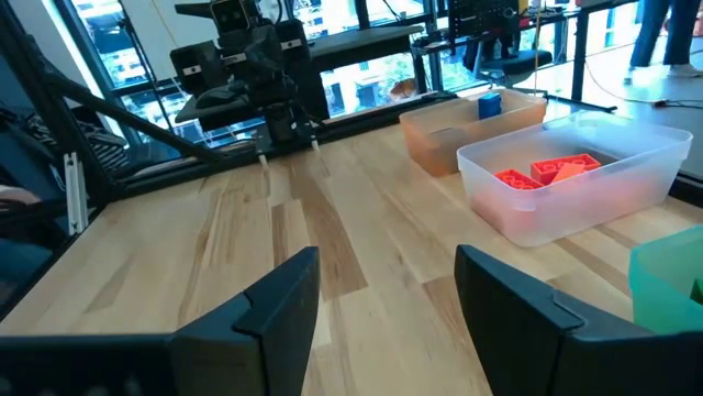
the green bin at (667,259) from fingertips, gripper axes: Right: 0.18 metres, down: 0.06 metres, forward: 0.10 metres
